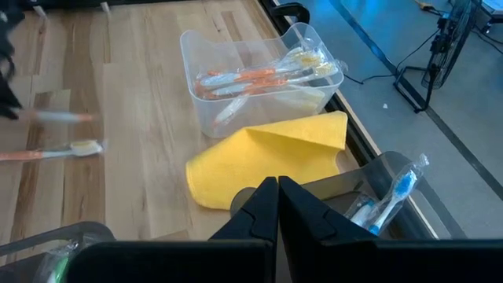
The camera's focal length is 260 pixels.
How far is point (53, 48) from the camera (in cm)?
41.4
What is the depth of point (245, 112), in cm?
35.1
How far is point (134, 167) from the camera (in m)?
0.313
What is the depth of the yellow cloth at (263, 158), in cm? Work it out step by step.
Real span ≈ 20.2 cm
Edges: (188, 183), (345, 133)
Span in pixels = √((345 − 188)² + (183 − 133)²) = 165 px
Depth = focal length × real span ÷ span in pixels = 260 × 20.2 ÷ 165 = 31.8 cm
